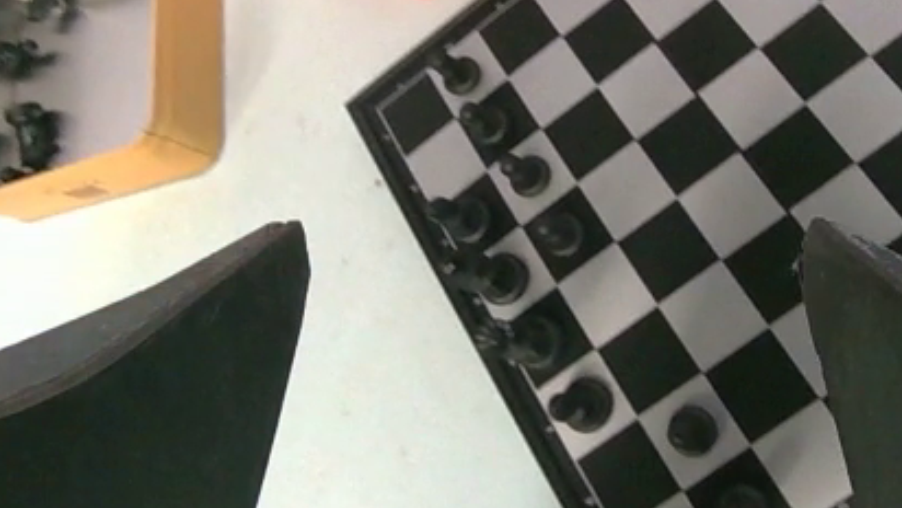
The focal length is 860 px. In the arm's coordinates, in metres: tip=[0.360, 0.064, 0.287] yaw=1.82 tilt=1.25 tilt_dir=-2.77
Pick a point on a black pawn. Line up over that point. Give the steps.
Black pawn: pixel (581, 408)
Going straight down, the gripper lands at: (753, 361)
Gap right in the picture ≈ -0.075 m
Gap up in the picture ≈ -0.018 m
Picture right, in the arm's axes = (cos(yaw), sin(yaw)) = (cos(1.82), sin(1.82)) = (-0.247, 0.969)
Picture up, in the arm's axes = (-sin(yaw), cos(yaw)) = (-0.969, -0.247)
Move = gap right × picture right + gap up × picture up = -0.075 × (-0.247, 0.969) + (-0.018) × (-0.969, -0.247) = (0.036, -0.068) m
Goal = tip + move = (0.360, 0.064) + (0.036, -0.068) = (0.396, -0.004) m
Distance to move = √(0.036² + (-0.068)²) = 0.077 m
Already lined up (within 0.02 m)? 0.077 ≥ 0.02, so no
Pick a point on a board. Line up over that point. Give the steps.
Board: pixel (795, 27)
Going straight down, the gripper lands at: (753, 361)
Gap right in the picture ≈ 0.032 m
Gap up in the picture ≈ 0.150 m
Picture right, in the arm's axes = (cos(yaw), sin(yaw)) = (cos(1.82), sin(1.82)) = (-0.247, 0.969)
Picture up, in the arm's axes = (-sin(yaw), cos(yaw)) = (-0.969, -0.247)
Move = gap right × picture right + gap up × picture up = 0.032 × (-0.247, 0.969) + 0.150 × (-0.969, -0.247) = (-0.153, -0.006) m
Goal = tip + move = (0.360, 0.064) + (-0.153, -0.006) = (0.207, 0.058) m
Distance to move = √((-0.153)² + (-0.006)²) = 0.153 m
Already lined up (within 0.02 m)? 0.153 ≥ 0.02, so no
